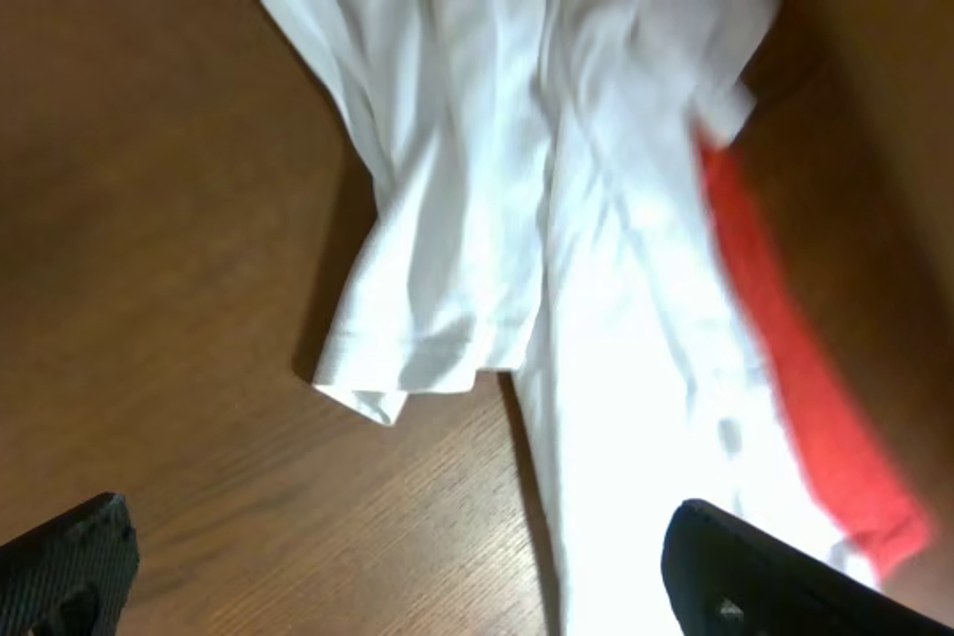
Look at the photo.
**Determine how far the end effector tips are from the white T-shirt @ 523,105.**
Distance is 20.5 cm.

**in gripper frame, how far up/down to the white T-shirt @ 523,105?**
Move 5.1 cm up.

